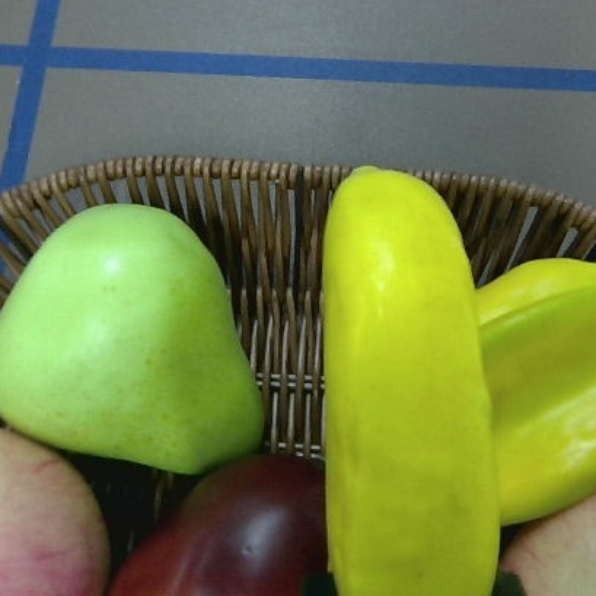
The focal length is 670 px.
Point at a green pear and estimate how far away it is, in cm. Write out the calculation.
Pixel: (118, 334)
Edge pixels: (110, 456), (163, 210)
Apparent size = √((163 − 110)² + (456 − 210)²) = 252 px
Real size ≈ 7.1 cm
Distance from the camera = focal length × real size ÷ apparent size = 670 × 7.1 ÷ 252 = 18.9 cm
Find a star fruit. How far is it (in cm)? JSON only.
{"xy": [585, 376], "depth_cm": 17.2}
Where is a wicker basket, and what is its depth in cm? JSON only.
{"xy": [235, 190], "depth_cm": 23.2}
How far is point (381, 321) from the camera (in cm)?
10.9
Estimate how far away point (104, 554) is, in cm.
17.7
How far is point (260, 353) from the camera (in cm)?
23.7
